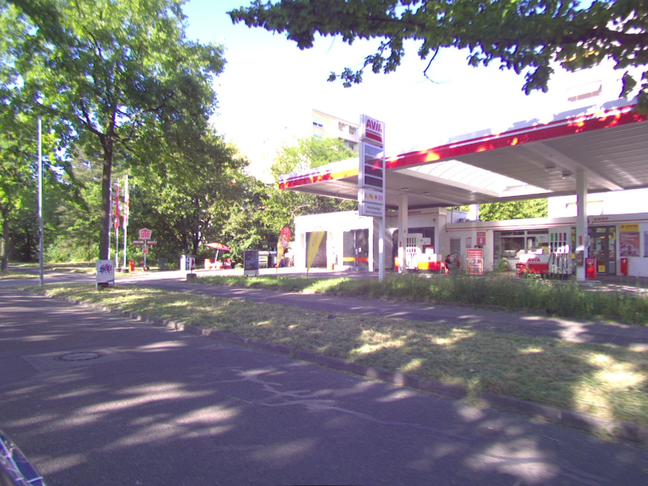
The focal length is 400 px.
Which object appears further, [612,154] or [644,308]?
[612,154]

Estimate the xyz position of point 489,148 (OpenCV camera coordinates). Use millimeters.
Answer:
(5859, -3246, 14316)

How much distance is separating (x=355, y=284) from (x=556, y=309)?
666cm

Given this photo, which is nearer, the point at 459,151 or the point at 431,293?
the point at 431,293

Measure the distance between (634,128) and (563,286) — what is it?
19.1 ft

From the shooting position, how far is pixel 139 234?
33.0 m

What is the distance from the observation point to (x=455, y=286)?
12.0 m

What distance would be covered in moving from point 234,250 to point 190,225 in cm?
438

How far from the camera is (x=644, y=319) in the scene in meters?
8.50

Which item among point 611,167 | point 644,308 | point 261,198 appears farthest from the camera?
point 261,198

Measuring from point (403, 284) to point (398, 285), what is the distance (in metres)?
0.16

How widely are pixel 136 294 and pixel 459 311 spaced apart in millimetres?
10409

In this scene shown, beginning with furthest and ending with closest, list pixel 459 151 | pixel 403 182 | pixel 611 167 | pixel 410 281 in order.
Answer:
pixel 403 182, pixel 611 167, pixel 459 151, pixel 410 281

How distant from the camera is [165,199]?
1308 inches

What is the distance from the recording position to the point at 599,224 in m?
21.6

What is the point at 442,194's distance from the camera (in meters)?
25.1

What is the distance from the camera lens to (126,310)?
35.7 ft

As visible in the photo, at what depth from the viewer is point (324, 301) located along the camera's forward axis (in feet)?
39.7

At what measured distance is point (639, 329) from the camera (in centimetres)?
758

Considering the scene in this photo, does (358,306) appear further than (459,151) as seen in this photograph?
No

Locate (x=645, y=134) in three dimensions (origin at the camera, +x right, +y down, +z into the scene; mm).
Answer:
(10108, -3323, 12710)

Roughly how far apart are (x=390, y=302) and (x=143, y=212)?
89.2ft

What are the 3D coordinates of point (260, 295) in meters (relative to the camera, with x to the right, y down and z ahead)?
(-2.17, 1.75, 13.78)
